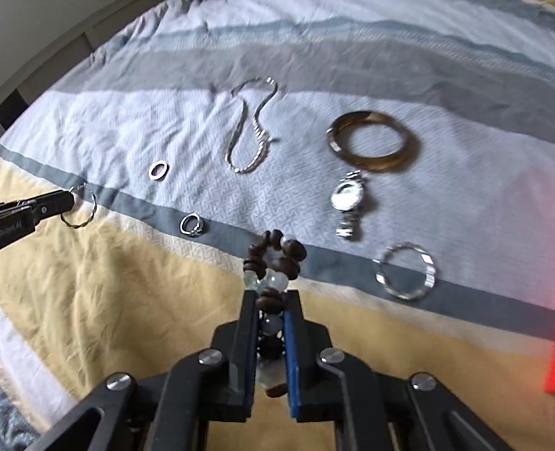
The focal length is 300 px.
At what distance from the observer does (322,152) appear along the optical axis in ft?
0.832

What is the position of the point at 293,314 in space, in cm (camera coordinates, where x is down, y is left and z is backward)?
(3.1, -0.6, -10.1)

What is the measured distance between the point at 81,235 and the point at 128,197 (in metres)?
0.065

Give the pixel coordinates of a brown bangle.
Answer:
[373,144]

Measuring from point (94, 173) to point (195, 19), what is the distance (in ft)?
1.804

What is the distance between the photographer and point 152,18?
690mm

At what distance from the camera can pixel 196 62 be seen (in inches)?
17.10

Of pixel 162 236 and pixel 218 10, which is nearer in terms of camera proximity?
pixel 162 236

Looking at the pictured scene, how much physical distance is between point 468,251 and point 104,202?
33.5cm

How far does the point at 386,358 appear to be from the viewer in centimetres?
15.1

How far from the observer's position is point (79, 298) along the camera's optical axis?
0.217 m

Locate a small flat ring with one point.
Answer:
[159,171]

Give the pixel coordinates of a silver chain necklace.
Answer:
(249, 132)

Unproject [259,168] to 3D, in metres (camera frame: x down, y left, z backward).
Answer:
(-0.050, 0.015, -0.256)

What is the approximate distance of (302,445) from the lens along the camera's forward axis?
0.134 metres

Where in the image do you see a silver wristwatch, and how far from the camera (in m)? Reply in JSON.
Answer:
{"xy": [349, 200], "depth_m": 0.218}

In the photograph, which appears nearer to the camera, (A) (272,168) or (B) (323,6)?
(A) (272,168)

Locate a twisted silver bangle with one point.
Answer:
(407, 278)

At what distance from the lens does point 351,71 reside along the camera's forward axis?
1.046ft

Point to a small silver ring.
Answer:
[191, 225]

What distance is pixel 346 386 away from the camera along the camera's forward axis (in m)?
0.063

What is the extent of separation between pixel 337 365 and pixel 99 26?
5.609ft

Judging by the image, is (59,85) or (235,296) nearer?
(235,296)
